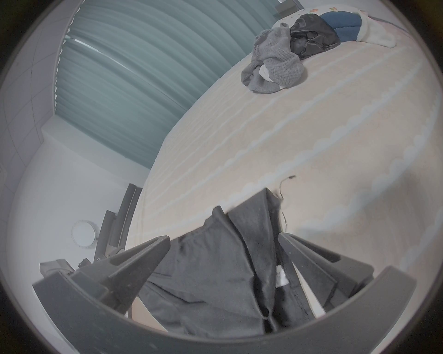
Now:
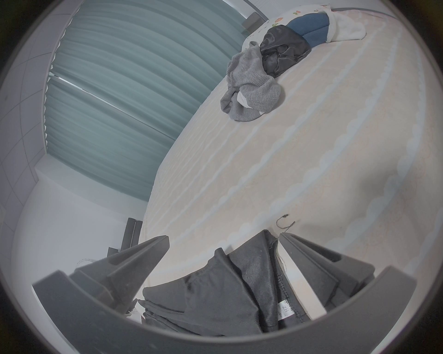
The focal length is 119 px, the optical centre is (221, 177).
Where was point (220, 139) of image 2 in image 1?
[235, 109]
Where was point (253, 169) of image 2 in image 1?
[265, 134]
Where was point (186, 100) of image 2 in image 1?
[205, 72]
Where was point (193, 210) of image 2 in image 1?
[196, 172]
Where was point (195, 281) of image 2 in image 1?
[189, 242]
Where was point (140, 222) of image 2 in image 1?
[141, 188]
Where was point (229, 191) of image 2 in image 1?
[237, 154]
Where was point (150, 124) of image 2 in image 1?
[164, 92]
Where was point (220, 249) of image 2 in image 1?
[219, 207]
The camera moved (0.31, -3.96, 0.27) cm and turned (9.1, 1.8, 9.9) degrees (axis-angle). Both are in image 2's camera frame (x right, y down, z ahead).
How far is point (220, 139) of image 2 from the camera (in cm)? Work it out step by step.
Match in image 1: (235, 109)
Lens distortion: too large to triangulate
Depth ≈ 35.0 cm
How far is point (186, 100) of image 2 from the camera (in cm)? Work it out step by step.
Match in image 1: (205, 72)
Lens distortion: too large to triangulate
Depth ≈ 118.7 cm
